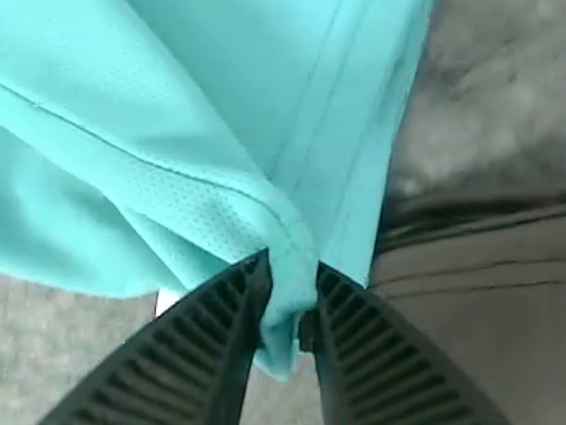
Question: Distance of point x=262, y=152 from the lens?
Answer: 162 millimetres

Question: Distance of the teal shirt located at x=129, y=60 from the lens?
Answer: 140 millimetres

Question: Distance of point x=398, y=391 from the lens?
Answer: 95 millimetres

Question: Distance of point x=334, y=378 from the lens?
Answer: 101 millimetres

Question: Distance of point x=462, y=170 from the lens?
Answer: 197 millimetres

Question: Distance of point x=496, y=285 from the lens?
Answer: 182 millimetres

